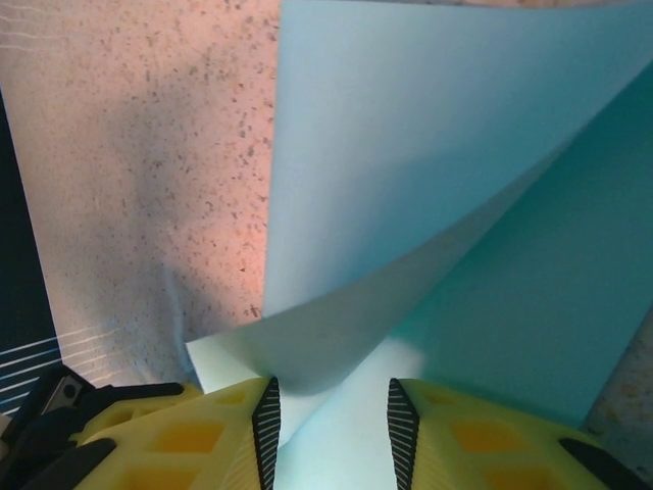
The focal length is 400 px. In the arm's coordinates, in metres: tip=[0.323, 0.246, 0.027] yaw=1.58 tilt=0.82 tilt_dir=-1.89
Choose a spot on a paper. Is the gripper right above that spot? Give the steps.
Paper: at (422, 114)
Spot straight below the gripper: (385, 367)
Error right in the image ≈ 0.011 m
Error up in the image ≈ 0.063 m
Image right, in the arm's axes = (cos(yaw), sin(yaw)) = (cos(1.58), sin(1.58)) = (-0.009, 1.000)
Image up, in the arm's axes = (-sin(yaw), cos(yaw)) = (-1.000, -0.009)
Move = error right × image right + error up × image up = 0.011 × (-0.009, 1.000) + 0.063 × (-1.000, -0.009) = (-0.063, 0.010) m
New position = tip + move = (0.323, 0.246) + (-0.063, 0.010) = (0.260, 0.256) m
Length of the move = √((-0.063)² + 0.010²) = 0.064 m
Lined up (within 0.02 m)? 0.064 ≥ 0.02, so no
